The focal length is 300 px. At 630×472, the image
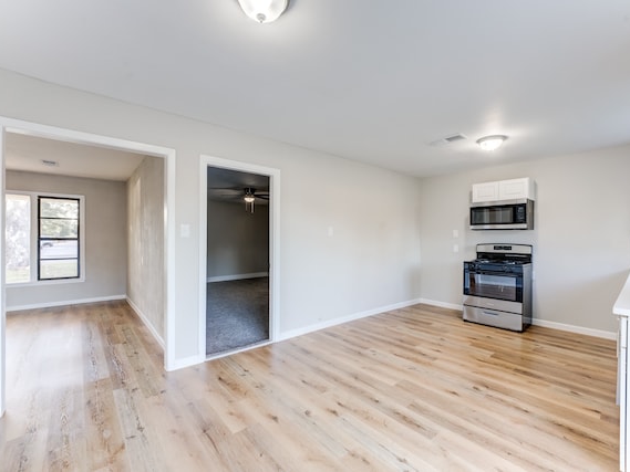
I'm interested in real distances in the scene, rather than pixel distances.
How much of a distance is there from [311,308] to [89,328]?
10.1 ft

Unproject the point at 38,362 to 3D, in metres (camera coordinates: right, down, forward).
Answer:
(-2.79, 1.27, 3.16)

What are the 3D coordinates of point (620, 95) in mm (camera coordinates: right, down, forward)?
(2467, -1134, 2344)

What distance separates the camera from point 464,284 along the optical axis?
4.48 meters

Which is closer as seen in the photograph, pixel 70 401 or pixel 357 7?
pixel 357 7

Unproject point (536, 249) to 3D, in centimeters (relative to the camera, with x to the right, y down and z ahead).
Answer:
(322, 19, 427)

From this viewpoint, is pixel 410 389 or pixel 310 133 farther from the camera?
pixel 310 133

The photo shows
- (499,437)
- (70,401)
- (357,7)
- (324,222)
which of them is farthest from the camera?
(324,222)

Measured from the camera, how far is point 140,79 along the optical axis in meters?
2.31

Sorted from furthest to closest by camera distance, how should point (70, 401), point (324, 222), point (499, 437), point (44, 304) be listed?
point (44, 304) → point (324, 222) → point (70, 401) → point (499, 437)

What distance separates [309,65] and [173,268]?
2181 millimetres

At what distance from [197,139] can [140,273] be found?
2.79 meters

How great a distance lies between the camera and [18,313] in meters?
5.09

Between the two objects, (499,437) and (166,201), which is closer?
(499,437)

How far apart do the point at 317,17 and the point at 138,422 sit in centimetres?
279

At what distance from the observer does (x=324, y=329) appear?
412 centimetres

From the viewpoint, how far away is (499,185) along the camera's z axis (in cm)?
432

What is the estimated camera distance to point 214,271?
9031mm

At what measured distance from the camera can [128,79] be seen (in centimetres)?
231

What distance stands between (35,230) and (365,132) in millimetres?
5995

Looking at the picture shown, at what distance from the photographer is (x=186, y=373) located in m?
2.89

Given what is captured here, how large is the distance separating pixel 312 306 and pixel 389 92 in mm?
2747

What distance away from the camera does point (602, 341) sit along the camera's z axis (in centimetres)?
357
